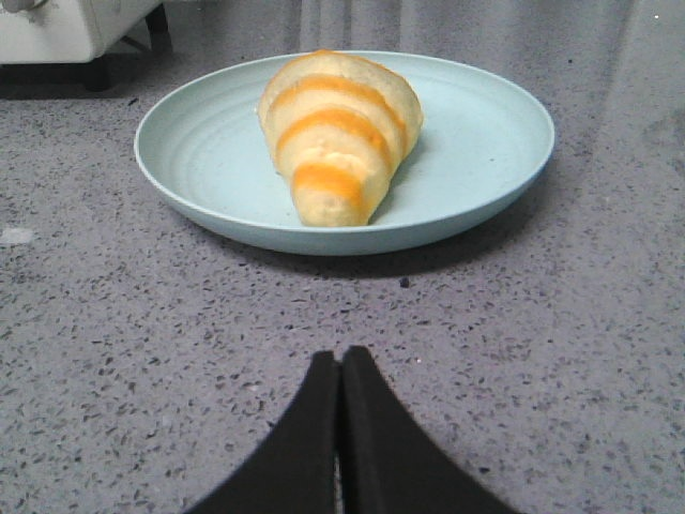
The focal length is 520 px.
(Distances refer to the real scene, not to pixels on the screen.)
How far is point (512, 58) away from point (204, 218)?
0.993ft

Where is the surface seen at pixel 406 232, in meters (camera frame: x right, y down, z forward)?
(0.021, -0.005, 0.186)

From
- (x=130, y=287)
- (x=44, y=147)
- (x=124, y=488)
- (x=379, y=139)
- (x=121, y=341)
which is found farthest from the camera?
(x=44, y=147)

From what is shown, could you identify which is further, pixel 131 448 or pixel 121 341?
pixel 121 341

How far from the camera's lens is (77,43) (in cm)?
32.5

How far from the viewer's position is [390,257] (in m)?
0.214

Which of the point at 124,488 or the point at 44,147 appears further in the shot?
the point at 44,147

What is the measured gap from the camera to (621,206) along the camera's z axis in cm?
24.0

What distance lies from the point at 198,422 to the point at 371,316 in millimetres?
67

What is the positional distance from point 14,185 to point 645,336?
289 millimetres

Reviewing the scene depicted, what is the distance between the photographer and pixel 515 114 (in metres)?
0.278

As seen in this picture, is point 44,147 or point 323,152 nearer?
point 323,152

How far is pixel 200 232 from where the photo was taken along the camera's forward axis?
0.231 m

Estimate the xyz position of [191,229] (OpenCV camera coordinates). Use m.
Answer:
(-0.069, -0.007, 0.233)

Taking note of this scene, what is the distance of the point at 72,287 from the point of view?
20.4 cm

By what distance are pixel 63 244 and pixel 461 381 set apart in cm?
17.5

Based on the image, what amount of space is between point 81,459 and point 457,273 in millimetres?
139

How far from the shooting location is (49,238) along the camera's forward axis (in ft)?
0.756

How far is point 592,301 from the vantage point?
191 millimetres

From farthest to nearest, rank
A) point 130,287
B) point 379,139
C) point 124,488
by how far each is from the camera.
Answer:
1. point 379,139
2. point 130,287
3. point 124,488

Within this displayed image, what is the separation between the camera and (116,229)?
0.235m

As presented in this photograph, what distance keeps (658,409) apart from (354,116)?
6.07 inches

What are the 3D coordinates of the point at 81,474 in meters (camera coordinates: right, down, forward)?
(-0.072, 0.062, 0.143)
